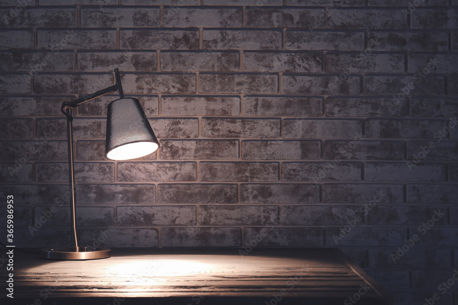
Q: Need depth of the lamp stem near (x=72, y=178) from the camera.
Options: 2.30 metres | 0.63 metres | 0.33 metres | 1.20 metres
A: 1.20 metres
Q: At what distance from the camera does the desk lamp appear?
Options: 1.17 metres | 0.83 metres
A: 1.17 metres
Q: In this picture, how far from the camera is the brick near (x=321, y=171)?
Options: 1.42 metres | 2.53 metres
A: 1.42 metres
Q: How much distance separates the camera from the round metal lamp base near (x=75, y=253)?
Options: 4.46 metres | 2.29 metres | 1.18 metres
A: 1.18 metres
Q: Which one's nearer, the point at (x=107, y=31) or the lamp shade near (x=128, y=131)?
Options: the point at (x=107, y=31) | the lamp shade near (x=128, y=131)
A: the lamp shade near (x=128, y=131)
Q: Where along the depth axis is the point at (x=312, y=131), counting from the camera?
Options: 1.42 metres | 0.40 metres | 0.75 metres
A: 1.42 metres
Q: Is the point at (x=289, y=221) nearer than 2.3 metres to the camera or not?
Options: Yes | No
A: Yes
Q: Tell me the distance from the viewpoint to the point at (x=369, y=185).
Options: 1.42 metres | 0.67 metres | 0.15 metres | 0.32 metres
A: 1.42 metres
